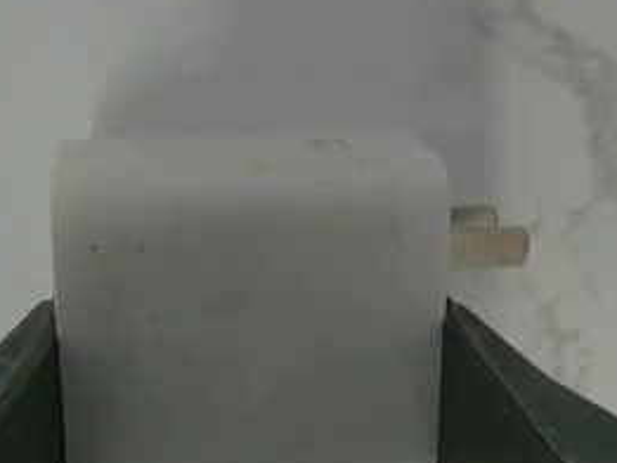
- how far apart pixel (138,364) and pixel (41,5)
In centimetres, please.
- 6.4cm
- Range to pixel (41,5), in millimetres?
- 151mm
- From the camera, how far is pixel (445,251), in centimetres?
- 13.4cm
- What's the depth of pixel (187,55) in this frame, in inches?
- 6.1in
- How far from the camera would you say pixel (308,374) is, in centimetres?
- 13.3cm
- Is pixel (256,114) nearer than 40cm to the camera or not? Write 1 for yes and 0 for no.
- 1
